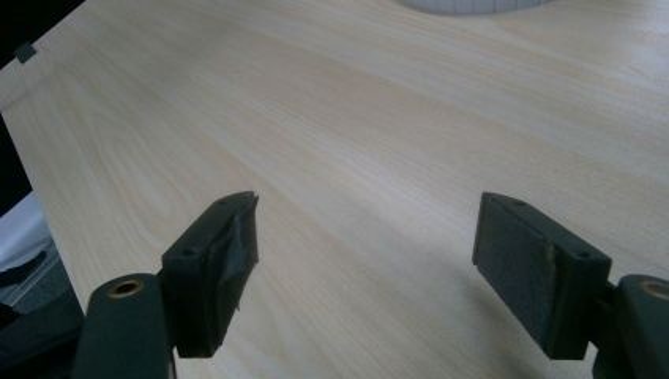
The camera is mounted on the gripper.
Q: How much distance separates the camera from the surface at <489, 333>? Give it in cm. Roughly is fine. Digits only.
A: 11
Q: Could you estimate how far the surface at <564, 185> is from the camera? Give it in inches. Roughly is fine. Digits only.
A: 5
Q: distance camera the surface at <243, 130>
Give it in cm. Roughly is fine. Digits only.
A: 20
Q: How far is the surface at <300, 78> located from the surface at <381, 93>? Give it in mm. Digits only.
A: 55
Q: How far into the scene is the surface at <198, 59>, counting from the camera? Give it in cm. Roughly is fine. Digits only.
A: 26
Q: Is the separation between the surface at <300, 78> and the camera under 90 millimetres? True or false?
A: False.
